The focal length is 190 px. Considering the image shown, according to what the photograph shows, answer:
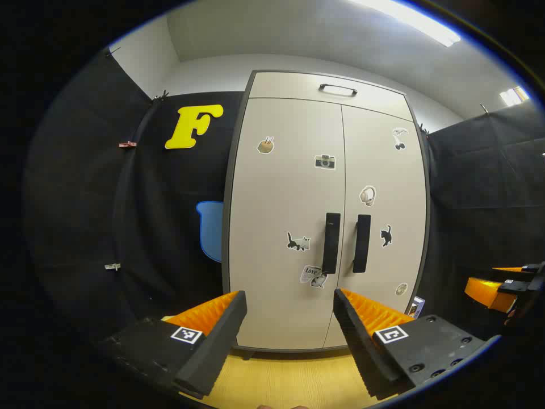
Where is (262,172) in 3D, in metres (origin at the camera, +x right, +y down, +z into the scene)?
(-0.023, -0.080, 0.403)

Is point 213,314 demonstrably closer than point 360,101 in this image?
Yes

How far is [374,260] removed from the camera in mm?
371

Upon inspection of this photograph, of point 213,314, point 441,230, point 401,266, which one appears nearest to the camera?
point 213,314

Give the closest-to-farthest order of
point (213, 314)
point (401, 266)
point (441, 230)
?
point (213, 314) → point (401, 266) → point (441, 230)

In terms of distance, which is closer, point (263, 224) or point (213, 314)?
point (213, 314)

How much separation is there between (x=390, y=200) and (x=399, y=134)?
229 mm

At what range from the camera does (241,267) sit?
0.39 m

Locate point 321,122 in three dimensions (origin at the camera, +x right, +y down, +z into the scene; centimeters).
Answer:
(11.8, -23.5, 40.5)

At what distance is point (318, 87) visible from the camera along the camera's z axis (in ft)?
1.36

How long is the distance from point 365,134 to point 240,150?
321mm

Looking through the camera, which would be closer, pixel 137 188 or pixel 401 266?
pixel 401 266

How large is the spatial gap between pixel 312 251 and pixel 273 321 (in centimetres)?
24.1

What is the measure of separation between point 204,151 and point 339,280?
83.1 cm

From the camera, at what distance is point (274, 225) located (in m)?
0.39

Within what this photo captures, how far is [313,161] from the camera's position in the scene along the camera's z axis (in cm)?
39.8

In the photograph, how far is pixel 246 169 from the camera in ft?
1.33

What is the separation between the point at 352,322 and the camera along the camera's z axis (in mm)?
84

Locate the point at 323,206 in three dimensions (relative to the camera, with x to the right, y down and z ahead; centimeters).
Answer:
(11.3, 0.5, 38.9)

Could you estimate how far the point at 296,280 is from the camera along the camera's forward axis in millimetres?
382

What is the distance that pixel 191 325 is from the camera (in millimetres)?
82

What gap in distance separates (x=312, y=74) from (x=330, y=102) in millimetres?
154

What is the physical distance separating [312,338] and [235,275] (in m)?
0.31
